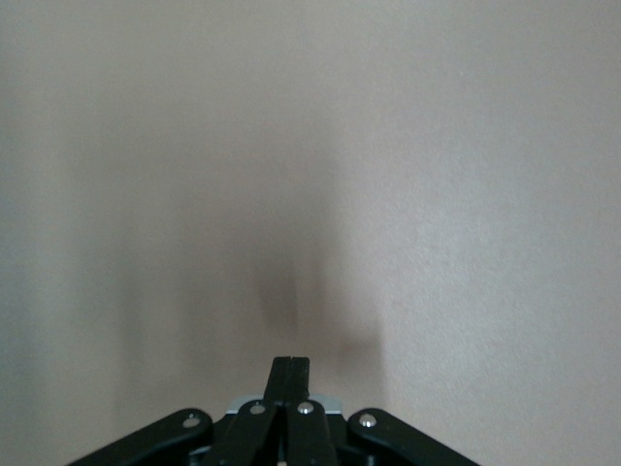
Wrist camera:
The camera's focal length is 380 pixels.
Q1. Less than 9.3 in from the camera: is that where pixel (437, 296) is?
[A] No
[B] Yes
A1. B

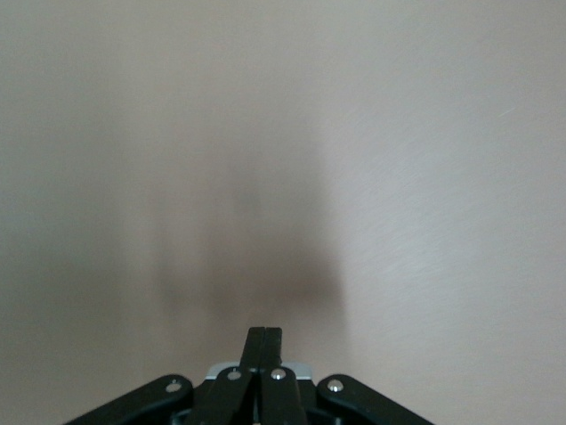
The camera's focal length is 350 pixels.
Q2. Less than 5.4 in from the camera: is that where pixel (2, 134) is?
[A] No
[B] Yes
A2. A

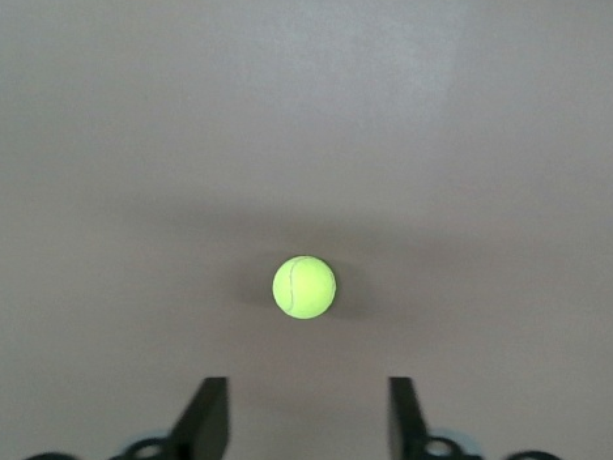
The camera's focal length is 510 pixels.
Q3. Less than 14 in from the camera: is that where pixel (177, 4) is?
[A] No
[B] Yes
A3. A

